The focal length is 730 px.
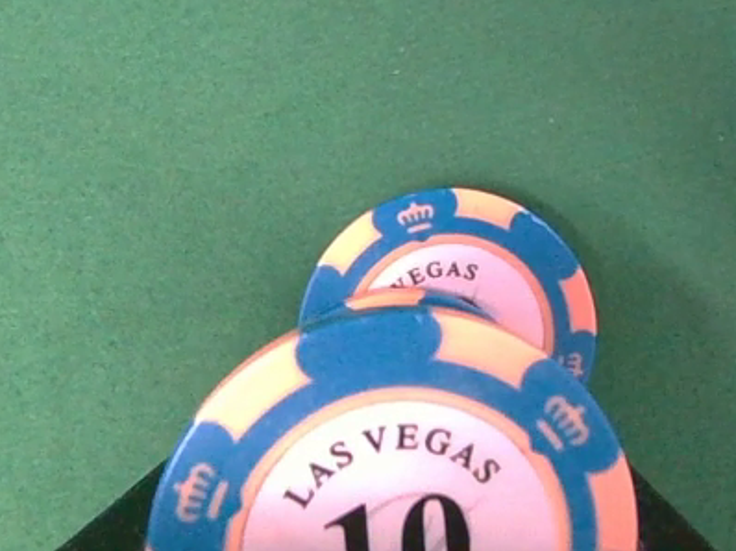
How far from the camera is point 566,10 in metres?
0.10

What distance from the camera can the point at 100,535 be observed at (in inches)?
2.77

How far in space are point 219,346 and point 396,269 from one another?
2.8 cm

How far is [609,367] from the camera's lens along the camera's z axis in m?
0.10

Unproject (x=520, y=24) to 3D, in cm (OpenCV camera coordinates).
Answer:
(2.2, -3.6, 10.0)

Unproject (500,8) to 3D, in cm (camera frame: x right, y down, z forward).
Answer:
(1.9, -3.8, 10.1)

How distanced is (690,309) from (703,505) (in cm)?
2.7

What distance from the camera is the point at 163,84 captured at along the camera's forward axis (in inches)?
4.06

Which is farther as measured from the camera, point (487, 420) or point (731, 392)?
point (731, 392)

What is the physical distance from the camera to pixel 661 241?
0.328ft

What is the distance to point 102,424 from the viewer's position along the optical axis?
0.10 metres

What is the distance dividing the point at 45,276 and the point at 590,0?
87 millimetres

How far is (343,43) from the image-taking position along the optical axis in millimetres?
102

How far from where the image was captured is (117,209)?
4.08 inches

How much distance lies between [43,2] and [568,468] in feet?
0.31

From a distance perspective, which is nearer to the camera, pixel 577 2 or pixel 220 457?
pixel 220 457

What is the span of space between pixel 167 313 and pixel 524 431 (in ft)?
0.18

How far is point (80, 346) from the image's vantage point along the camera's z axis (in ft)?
0.34

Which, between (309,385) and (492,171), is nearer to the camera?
(309,385)

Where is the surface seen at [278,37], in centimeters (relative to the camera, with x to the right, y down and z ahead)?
(-1.3, -3.4, 10.2)
